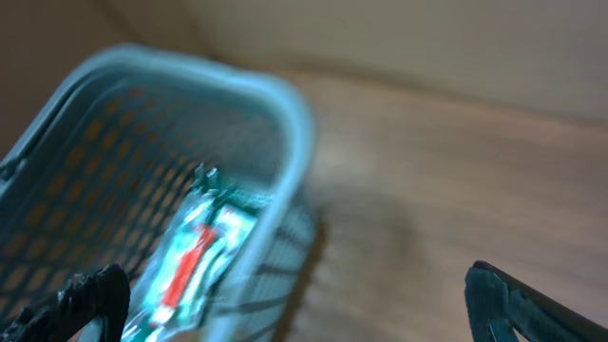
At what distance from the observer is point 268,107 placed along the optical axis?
11.61 inches

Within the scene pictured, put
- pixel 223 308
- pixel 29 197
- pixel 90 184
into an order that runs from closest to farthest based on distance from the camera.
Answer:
pixel 223 308 → pixel 29 197 → pixel 90 184

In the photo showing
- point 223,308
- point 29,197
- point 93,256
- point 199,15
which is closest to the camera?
point 223,308

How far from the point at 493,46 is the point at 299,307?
448 mm

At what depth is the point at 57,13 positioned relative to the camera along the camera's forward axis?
46.8 centimetres

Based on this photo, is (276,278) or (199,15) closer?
(276,278)

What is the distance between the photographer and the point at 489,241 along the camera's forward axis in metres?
0.432

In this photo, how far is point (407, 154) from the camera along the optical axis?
0.514 metres

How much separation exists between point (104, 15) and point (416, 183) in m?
0.604

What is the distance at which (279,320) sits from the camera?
45.8 cm

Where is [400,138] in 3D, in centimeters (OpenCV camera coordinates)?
(16.3, -5.7, 52.8)

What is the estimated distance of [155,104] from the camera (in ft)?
1.271

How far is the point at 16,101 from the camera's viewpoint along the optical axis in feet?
1.451

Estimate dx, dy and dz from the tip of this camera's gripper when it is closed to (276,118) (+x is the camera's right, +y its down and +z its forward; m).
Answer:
(-0.026, -0.084, 0.196)

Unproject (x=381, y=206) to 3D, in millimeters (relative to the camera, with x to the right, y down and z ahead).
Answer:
(121, 56, 490)

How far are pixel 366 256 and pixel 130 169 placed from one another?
1.207ft

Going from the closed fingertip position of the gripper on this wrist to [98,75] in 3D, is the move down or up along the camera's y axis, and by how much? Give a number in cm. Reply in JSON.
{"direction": "up", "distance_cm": 13.8}

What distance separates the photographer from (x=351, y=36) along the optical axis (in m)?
0.478

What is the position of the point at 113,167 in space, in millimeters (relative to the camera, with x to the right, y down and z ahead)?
(-260, -5, 415)

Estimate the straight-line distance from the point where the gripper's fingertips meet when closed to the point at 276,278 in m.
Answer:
0.294

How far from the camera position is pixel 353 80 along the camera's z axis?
0.576 metres

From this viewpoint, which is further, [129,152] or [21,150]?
[129,152]

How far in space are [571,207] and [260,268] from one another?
44.7 centimetres

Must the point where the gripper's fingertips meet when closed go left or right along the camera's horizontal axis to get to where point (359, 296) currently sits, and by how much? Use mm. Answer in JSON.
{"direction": "right", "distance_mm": 80}

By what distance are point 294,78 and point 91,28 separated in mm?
365

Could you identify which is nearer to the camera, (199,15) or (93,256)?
(93,256)

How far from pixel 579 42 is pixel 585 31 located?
0.58 inches
